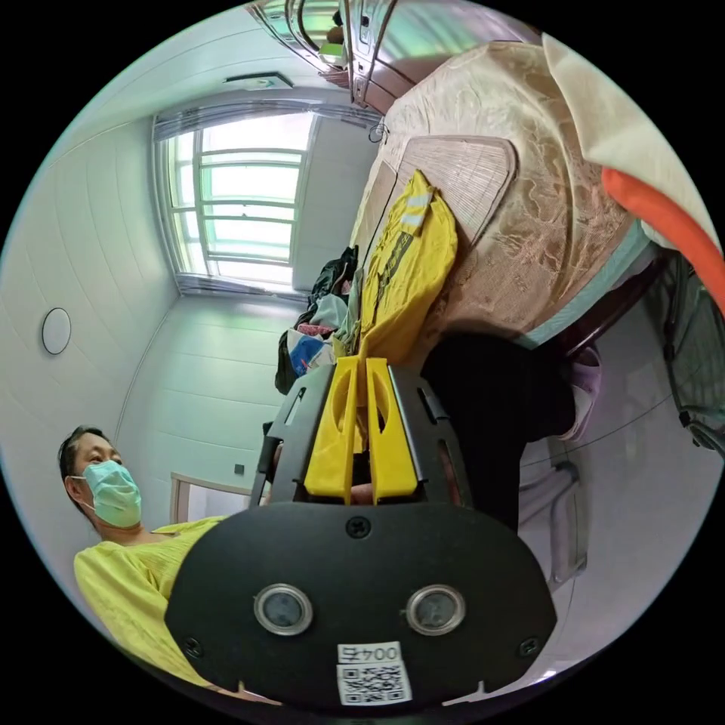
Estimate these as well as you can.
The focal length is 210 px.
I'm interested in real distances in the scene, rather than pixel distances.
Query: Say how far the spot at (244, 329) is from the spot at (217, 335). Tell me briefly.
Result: Estimated: 44 centimeters.
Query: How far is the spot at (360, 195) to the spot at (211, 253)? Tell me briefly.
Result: It's about 241 centimeters.
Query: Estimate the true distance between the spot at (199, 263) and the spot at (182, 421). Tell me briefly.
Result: Roughly 250 centimeters in a straight line.
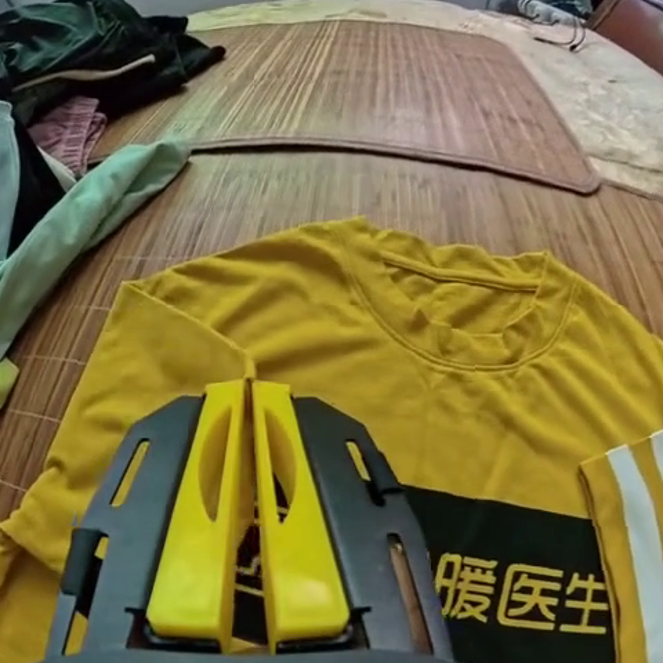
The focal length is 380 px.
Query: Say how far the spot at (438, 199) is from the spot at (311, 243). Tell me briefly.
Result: Estimated: 16 centimeters.
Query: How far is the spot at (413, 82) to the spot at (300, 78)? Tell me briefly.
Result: It's about 18 centimeters.
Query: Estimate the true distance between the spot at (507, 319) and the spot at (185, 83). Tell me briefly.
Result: Roughly 66 centimeters in a straight line.
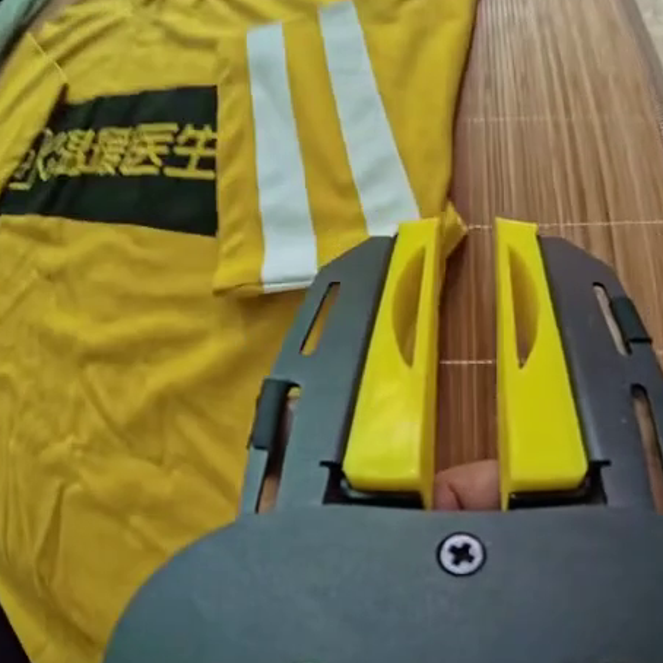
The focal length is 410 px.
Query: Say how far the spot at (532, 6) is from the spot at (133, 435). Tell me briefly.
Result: Estimated: 39 centimeters.
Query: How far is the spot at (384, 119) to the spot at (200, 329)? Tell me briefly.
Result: It's about 16 centimeters.
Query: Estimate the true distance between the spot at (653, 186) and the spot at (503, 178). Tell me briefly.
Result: Roughly 9 centimeters in a straight line.
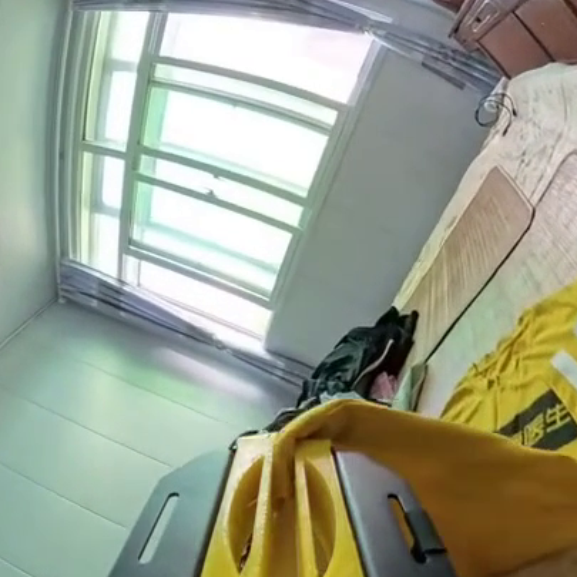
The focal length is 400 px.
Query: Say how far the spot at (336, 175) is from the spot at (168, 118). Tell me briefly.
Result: Estimated: 132 centimeters.
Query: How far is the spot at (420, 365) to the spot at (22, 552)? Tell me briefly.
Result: It's about 265 centimeters.
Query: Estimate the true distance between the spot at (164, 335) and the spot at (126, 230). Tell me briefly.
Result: Roughly 101 centimeters in a straight line.
